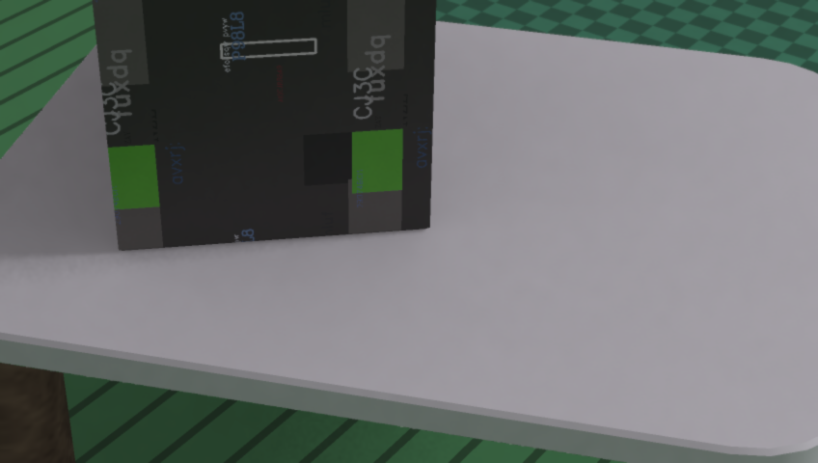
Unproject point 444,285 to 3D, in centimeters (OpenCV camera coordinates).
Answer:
(0.7, 1.1, 33.5)

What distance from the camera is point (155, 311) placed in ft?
1.07

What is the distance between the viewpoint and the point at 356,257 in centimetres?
34.3

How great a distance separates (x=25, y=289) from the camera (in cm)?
33.1

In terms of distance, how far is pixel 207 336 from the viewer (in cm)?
31.9

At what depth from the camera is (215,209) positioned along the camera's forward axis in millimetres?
340

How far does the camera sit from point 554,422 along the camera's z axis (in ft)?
0.98

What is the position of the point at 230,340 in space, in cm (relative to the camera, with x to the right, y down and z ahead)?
(-3.6, 2.2, 31.8)

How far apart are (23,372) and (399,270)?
0.268ft

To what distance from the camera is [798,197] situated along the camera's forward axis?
1.198 feet

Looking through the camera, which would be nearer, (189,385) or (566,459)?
(189,385)

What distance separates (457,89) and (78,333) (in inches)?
5.09

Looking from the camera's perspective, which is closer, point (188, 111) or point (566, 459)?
point (188, 111)

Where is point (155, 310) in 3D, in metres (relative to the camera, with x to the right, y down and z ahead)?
(-0.052, 0.016, 0.326)

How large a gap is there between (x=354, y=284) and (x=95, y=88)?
0.351 ft

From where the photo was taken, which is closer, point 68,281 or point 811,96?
point 68,281

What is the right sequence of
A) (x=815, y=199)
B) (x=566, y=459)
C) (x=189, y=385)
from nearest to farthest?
1. (x=189, y=385)
2. (x=815, y=199)
3. (x=566, y=459)

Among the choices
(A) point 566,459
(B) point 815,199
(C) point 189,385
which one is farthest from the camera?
(A) point 566,459

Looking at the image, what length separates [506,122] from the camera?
39.1 cm

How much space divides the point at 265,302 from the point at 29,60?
268 millimetres

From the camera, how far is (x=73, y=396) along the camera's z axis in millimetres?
413

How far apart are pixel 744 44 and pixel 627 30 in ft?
0.63

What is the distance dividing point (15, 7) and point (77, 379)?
0.23 m
